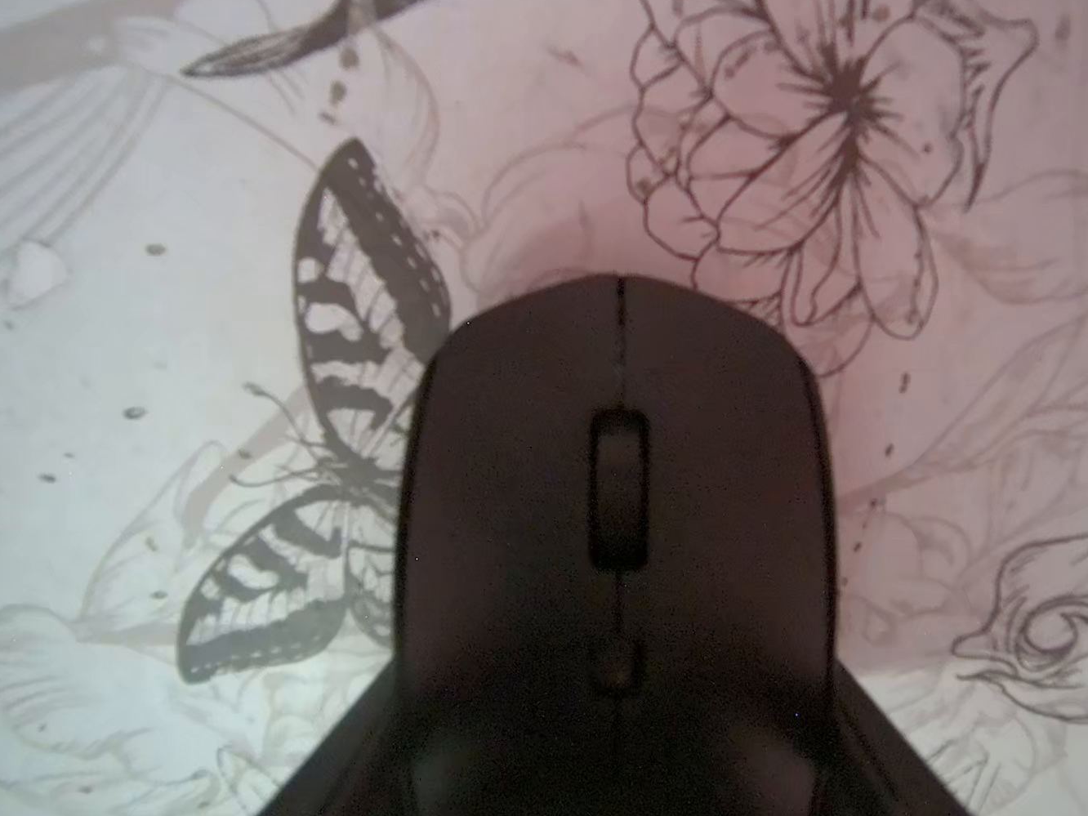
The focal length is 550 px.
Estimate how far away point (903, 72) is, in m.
0.076
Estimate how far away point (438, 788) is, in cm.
6.7
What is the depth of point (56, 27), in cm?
7.4
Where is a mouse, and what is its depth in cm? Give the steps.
Location: (616, 548)
Opposite edges: (397, 566), (835, 566)
Apparent size = 835 - 397 = 438 px
Real size ≈ 5.6 cm
Depth = focal length * real size / apparent size = 550 * 5.6 / 438 = 7.0 cm
